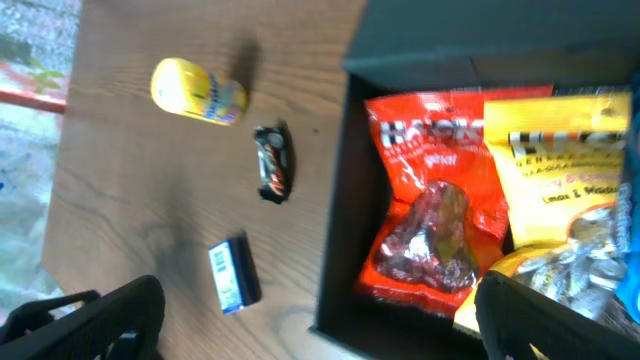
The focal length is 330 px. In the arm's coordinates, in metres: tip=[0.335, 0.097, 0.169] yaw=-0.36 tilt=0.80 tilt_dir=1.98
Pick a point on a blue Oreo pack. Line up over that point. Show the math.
Blue Oreo pack: pixel (627, 206)
Going straight down, the gripper lands at: (444, 253)
Gap right in the image ~ 0.083 m
Gap up in the image ~ 0.028 m
Image right, in the arm's axes = (cos(yaw), sin(yaw)) = (cos(-0.36), sin(-0.36)) = (0.936, -0.352)
Image up, in the arm's axes = (-sin(yaw), cos(yaw)) = (0.352, 0.936)
Move = gap right * image right + gap up * image up = 0.083 * (0.936, -0.352) + 0.028 * (0.352, 0.936) = (0.088, -0.003) m
Target = tip + move = (0.335, 0.097) + (0.088, -0.003) = (0.423, 0.094) m
Distance to move = sqrt(0.088**2 + (-0.003)**2) = 0.088 m
Lined up to begin with (within 0.02 m)? 0.088 >= 0.02, so no
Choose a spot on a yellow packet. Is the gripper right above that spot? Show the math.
Yellow packet: pixel (554, 136)
Going straight down, the gripper lands at: (444, 253)
Gap right in the image ~ 0.061 m
Gap up in the image ~ 0.069 m
Image right, in the arm's axes = (cos(yaw), sin(yaw)) = (cos(-0.36), sin(-0.36)) = (0.936, -0.352)
Image up, in the arm's axes = (-sin(yaw), cos(yaw)) = (0.352, 0.936)
Move = gap right * image right + gap up * image up = 0.061 * (0.936, -0.352) + 0.069 * (0.352, 0.936) = (0.081, 0.043) m
Target = tip + move = (0.335, 0.097) + (0.081, 0.043) = (0.416, 0.140) m
Distance to move = sqrt(0.081**2 + 0.043**2) = 0.092 m
Lined up (within 0.02 m)? 0.092 >= 0.02, so no
